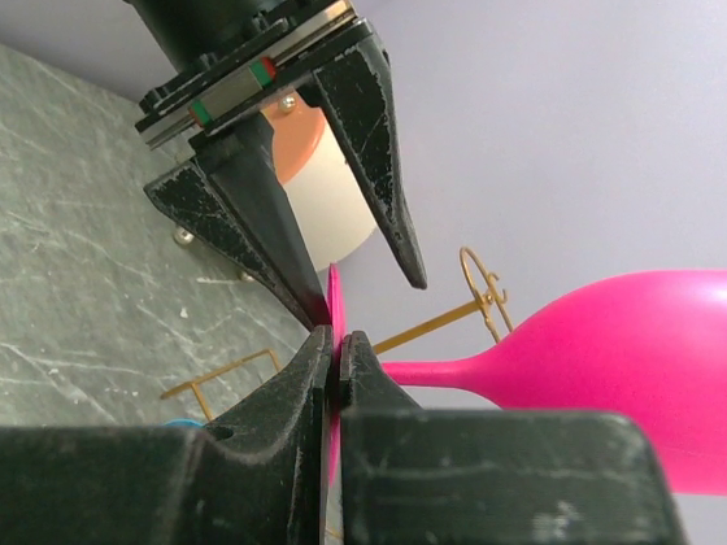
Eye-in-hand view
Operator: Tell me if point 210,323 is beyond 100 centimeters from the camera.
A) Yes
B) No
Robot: B
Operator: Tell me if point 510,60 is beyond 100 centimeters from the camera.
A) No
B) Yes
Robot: A
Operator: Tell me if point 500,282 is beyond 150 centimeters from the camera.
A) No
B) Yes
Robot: A
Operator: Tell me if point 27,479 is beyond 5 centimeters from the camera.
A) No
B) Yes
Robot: A
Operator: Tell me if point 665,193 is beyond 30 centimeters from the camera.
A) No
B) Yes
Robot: B
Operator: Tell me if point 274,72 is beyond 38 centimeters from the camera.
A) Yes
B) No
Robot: B
